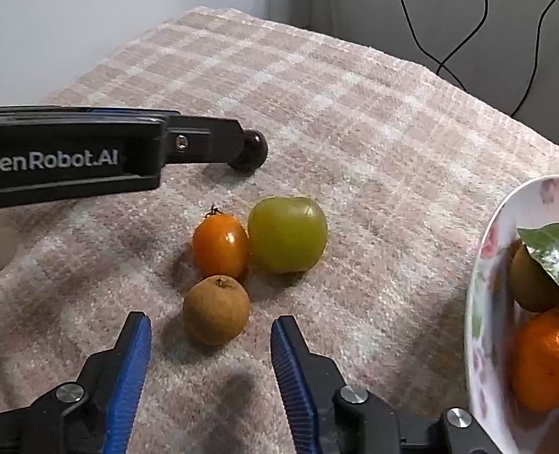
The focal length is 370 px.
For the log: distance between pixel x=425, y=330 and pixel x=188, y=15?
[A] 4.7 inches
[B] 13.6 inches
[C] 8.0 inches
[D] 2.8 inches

B

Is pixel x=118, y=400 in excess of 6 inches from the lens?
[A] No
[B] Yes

A

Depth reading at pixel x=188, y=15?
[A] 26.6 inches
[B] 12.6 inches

B

